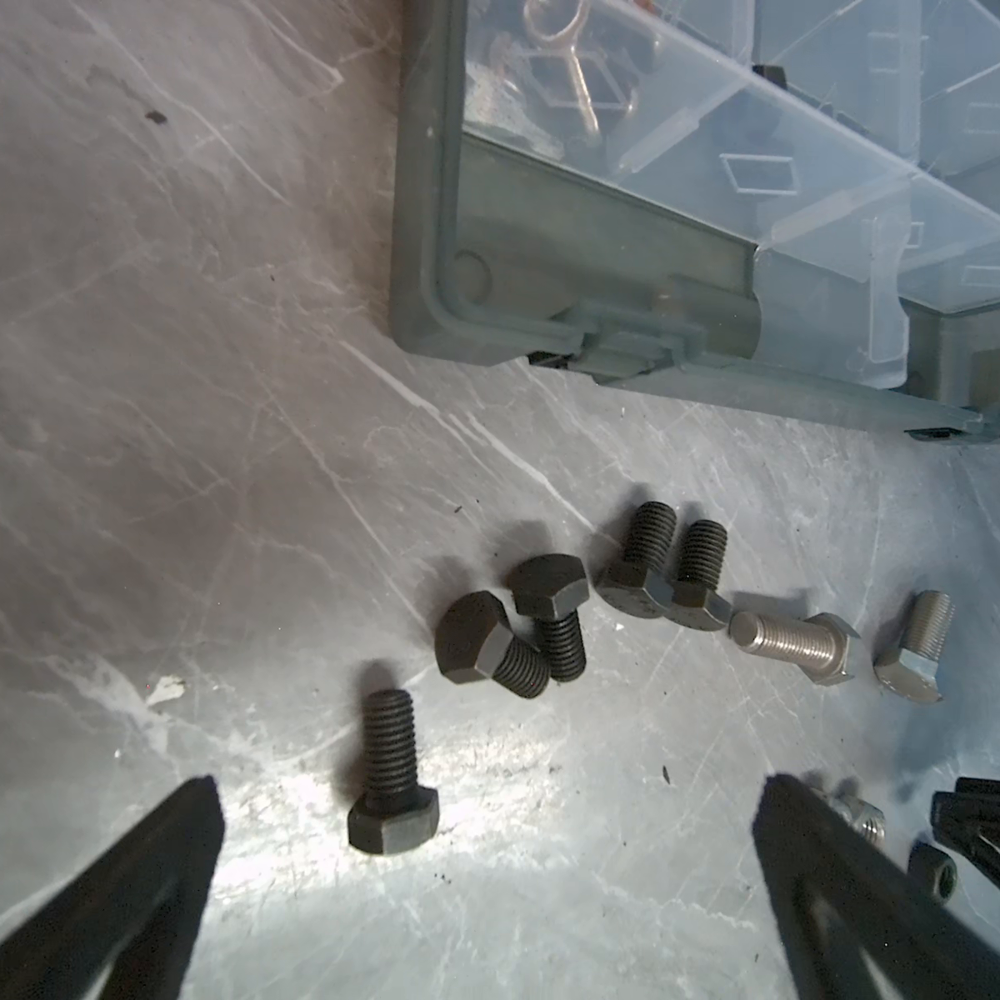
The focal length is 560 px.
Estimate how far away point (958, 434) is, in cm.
22.8
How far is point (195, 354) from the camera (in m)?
0.136
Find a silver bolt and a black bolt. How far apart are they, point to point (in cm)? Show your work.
Silver bolt: at (908, 664), depth ~ 24.9 cm
Black bolt: at (392, 821), depth ~ 13.7 cm
Gap across the image ~ 21.0 cm
Depth gap = 24.9 - 13.7 = 11.2 cm
Distance = sqrt(gap across the image**2 + depth gap**2) = sqrt(21.0**2 + 11.2**2) = 23.8 cm
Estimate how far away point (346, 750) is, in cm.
15.2
